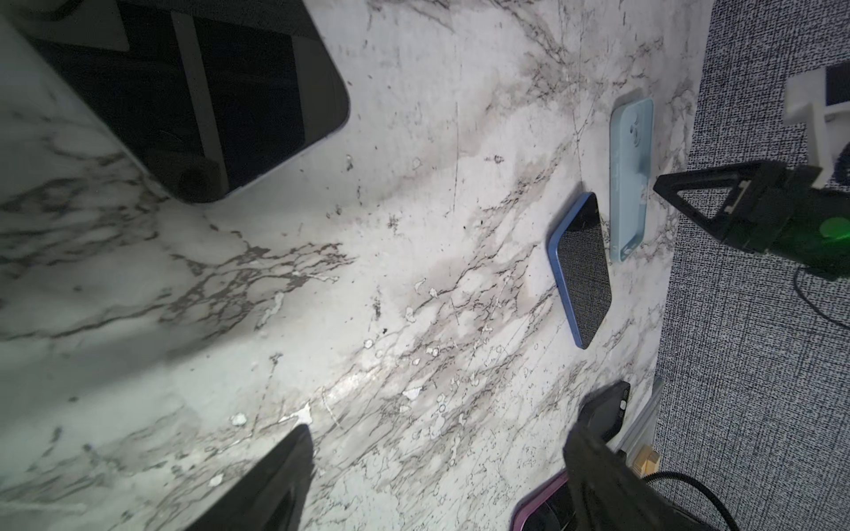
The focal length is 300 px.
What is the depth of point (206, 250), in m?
0.104
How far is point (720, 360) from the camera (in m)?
0.536
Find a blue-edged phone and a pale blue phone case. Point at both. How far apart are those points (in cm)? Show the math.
Blue-edged phone: pixel (577, 246), depth ≈ 25.6 cm
Pale blue phone case: pixel (633, 117), depth ≈ 30.2 cm
Gap in the image plane ≈ 15.0 cm
Depth gap = 30.2 − 25.6 = 4.6 cm
Straight-line distance = √(gap in the image plane² + depth gap²) = √(15.0² + 4.6²) = 15.7 cm
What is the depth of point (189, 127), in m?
0.090
